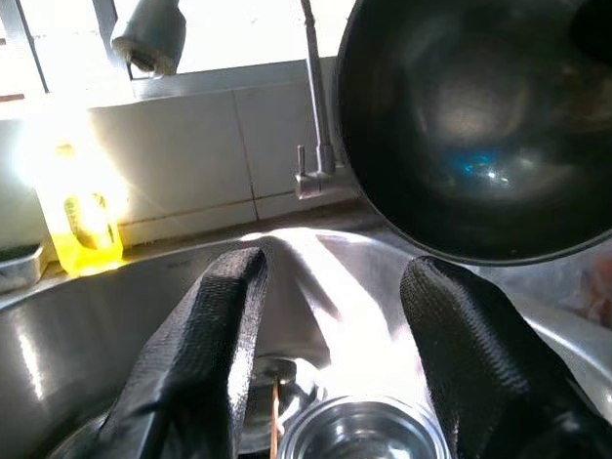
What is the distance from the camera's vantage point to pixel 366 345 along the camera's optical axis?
1.588 feet

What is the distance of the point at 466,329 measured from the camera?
0.229 feet

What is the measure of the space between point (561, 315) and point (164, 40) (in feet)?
1.106

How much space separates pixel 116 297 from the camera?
0.498m

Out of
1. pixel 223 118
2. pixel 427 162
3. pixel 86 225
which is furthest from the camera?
pixel 223 118

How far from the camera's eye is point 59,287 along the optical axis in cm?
46.3

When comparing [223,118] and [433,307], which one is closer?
[433,307]

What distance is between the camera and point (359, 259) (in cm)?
47.0

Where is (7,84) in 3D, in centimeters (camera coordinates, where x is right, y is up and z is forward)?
(-41.5, 20.2, 55.1)

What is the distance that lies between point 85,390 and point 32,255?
172mm

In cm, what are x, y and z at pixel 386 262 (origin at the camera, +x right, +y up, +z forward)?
(8.8, -3.5, 43.1)

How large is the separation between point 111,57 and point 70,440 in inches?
19.18

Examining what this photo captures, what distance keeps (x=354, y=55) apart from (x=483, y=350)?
15.8 cm

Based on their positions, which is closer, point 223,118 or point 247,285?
point 247,285

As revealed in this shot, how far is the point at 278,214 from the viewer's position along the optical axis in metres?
0.600

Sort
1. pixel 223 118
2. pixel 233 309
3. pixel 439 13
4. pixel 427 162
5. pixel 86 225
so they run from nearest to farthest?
1. pixel 233 309
2. pixel 439 13
3. pixel 427 162
4. pixel 86 225
5. pixel 223 118

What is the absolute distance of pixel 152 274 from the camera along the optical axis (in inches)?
20.14

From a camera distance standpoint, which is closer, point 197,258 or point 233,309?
point 233,309

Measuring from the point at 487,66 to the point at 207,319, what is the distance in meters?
0.192

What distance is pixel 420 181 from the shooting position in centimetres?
21.0

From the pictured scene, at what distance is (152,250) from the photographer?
53.3 centimetres

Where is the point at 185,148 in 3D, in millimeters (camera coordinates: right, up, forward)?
(-163, 110, 542)

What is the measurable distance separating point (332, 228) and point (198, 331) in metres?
0.462
